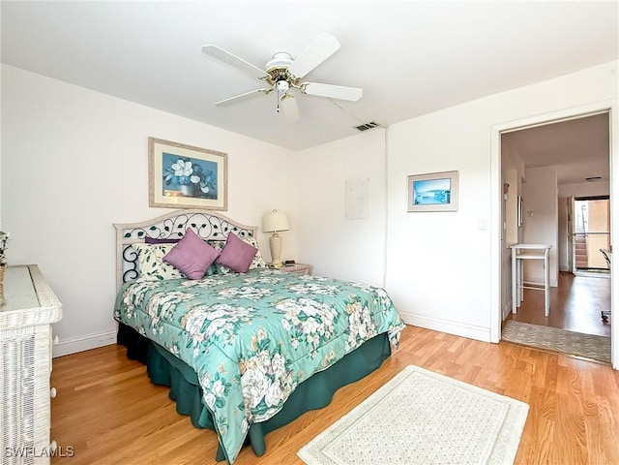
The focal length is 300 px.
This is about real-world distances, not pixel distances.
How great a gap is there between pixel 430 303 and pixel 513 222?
8.14 feet

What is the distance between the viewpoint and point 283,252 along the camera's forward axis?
4750 millimetres

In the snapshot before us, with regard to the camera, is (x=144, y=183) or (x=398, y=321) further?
(x=144, y=183)

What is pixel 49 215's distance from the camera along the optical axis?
8.68 feet

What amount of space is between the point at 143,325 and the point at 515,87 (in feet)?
12.6

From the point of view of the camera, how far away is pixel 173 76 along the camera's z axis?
256 cm

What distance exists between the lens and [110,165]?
9.81 ft

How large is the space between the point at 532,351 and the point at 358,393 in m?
1.88

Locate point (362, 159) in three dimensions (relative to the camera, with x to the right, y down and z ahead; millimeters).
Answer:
(722, -1000, 4102)

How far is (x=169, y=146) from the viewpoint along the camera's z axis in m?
3.39

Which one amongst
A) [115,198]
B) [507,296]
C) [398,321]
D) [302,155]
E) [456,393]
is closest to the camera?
[456,393]

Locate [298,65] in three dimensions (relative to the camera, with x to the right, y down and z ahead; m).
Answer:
(-0.07, -1.06, 1.90)

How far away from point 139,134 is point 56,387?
239cm

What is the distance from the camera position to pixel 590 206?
838 cm

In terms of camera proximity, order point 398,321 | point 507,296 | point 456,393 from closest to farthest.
1. point 456,393
2. point 398,321
3. point 507,296

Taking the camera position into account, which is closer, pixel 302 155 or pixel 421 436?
pixel 421 436

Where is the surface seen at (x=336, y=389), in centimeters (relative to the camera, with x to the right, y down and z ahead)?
(19, 112, 213)

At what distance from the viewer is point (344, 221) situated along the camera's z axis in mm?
4316

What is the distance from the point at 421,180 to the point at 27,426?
3.62 metres

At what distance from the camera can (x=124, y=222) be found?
3.09m

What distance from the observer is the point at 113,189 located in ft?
9.89

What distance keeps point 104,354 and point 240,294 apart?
160cm

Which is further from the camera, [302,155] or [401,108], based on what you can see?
[302,155]
